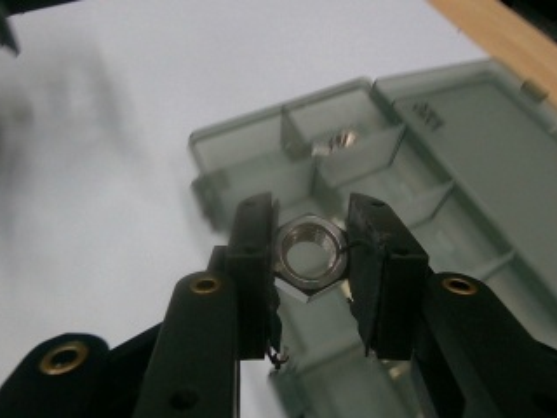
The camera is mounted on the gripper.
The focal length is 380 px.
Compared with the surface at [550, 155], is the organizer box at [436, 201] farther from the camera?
no
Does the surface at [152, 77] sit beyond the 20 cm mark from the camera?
yes
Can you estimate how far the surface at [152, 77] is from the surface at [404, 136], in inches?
8.4 in
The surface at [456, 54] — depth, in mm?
339 mm
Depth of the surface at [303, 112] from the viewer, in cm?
25.8 cm
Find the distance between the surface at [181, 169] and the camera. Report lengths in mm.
271 mm
